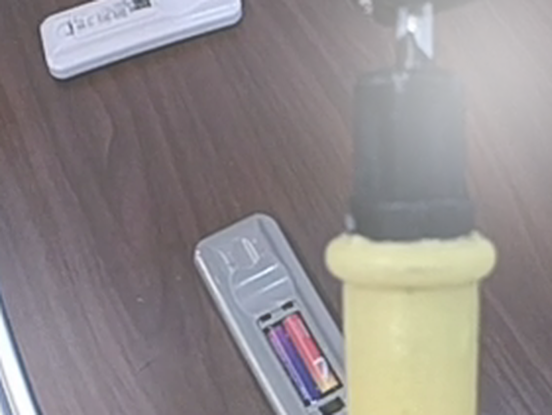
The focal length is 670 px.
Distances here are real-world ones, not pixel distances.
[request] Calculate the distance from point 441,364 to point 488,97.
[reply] 378mm
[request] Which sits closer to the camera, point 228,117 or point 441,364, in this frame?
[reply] point 441,364
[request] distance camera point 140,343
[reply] 349mm
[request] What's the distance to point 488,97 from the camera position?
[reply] 414mm
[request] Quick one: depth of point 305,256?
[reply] 368mm
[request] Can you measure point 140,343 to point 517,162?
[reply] 248mm
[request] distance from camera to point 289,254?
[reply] 352mm
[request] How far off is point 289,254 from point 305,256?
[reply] 19mm
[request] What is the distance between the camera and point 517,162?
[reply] 394mm
